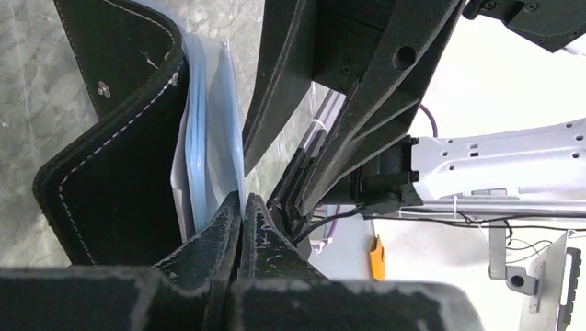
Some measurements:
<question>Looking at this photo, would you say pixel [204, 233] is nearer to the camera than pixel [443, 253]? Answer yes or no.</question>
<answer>yes</answer>
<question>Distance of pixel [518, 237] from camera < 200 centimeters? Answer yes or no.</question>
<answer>yes</answer>
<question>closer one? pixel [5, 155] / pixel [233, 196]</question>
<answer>pixel [233, 196]</answer>
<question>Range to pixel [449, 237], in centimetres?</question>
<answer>about 111.5 centimeters</answer>
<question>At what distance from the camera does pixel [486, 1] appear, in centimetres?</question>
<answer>about 23.1 centimeters</answer>
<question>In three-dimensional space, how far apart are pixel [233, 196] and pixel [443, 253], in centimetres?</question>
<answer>about 110.6 centimeters</answer>
